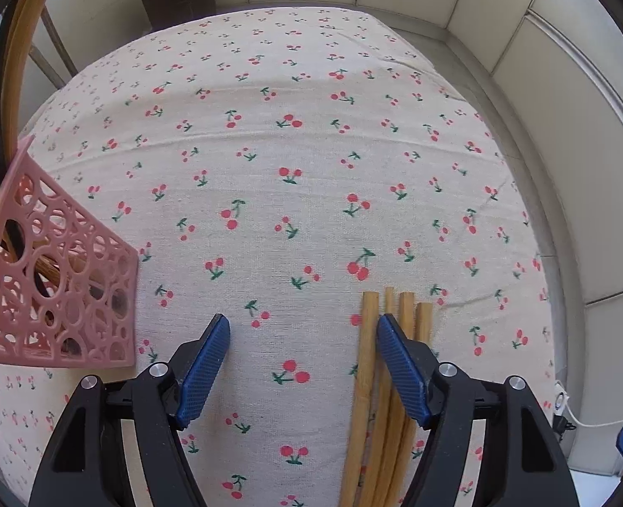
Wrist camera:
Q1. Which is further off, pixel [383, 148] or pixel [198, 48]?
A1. pixel [198, 48]

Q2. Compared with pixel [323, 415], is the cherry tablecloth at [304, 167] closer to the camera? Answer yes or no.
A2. no

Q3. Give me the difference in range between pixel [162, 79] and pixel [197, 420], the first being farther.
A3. 2.6 in

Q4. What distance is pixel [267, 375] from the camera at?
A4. 4.5 in

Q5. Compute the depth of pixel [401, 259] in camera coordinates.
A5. 5.4 in

